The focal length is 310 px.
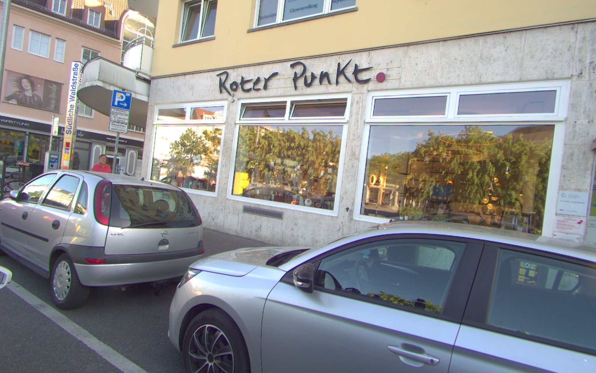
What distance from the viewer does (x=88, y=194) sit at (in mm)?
3284

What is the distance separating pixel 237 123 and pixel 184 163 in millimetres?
2936

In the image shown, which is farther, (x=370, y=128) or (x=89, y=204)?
(x=370, y=128)

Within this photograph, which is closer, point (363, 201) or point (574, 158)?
point (574, 158)

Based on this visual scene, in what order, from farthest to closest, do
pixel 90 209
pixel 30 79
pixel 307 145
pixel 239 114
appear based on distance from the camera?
1. pixel 30 79
2. pixel 307 145
3. pixel 239 114
4. pixel 90 209

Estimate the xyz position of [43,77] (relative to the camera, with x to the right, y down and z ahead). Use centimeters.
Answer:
(-1817, -801, 2179)

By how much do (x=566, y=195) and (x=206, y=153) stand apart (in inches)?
549

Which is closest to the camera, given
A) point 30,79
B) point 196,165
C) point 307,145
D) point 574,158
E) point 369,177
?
point 574,158

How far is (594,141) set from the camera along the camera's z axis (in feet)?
14.9

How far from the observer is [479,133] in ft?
20.1

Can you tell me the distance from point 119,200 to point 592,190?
21.2 feet

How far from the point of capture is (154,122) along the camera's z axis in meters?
10.1

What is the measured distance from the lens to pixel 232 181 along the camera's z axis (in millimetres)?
8235

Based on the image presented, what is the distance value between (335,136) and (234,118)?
616 centimetres

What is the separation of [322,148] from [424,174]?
9036 mm

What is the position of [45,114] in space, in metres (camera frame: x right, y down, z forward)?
(-18.24, -5.55, 21.98)

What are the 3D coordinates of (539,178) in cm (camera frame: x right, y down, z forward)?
(550, -37, 700)

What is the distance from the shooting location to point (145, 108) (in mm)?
11171

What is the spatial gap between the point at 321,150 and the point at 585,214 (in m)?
8.84

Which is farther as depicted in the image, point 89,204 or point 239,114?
point 239,114

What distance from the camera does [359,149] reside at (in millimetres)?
6395

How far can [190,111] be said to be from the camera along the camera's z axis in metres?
9.24

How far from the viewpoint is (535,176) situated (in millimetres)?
7556
